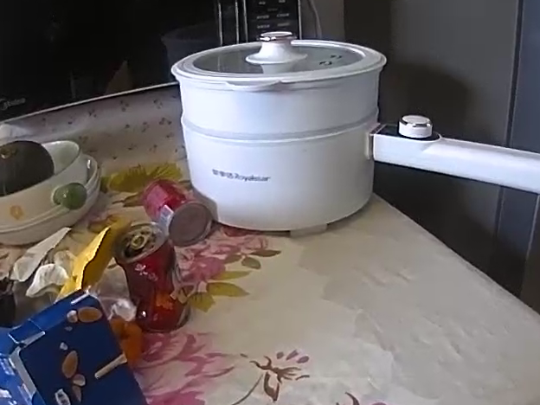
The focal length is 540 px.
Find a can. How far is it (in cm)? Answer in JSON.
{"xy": [147, 258], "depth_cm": 39.5}
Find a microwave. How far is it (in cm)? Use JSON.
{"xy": [80, 8], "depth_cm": 54.8}
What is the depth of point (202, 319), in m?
0.46
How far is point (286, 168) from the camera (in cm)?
51.6
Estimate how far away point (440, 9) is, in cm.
63.6
